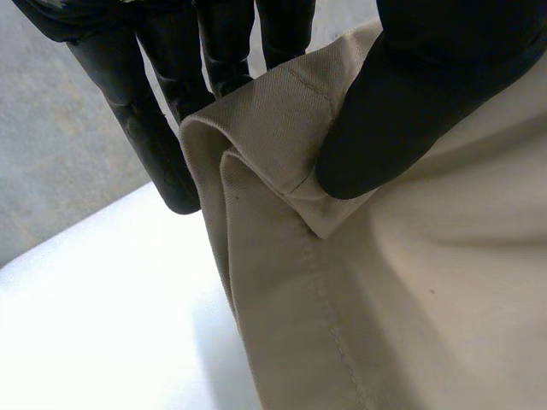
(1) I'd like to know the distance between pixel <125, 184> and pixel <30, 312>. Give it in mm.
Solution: 262
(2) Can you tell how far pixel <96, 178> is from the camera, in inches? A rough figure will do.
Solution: 23
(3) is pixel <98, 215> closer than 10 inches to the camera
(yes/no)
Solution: no
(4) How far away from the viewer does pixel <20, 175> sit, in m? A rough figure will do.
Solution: 0.55
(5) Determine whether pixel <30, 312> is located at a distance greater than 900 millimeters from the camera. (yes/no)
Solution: no
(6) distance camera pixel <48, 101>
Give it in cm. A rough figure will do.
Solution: 52
